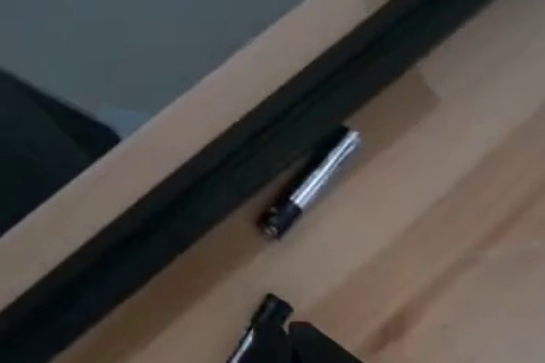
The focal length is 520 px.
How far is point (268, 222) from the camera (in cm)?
17.0
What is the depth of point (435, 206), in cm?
17.8
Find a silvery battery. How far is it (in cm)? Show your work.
Position in the image: (309, 179)
Edge pixels: (267, 233), (351, 129)
Apparent span = √((351 - 267)² + (233 - 129)²) = 134 px
True span ≈ 4.4 cm
Distance from the camera = focal length · true span / apparent span = 520 · 4.4 / 134 = 17.1 cm
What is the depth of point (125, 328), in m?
0.170
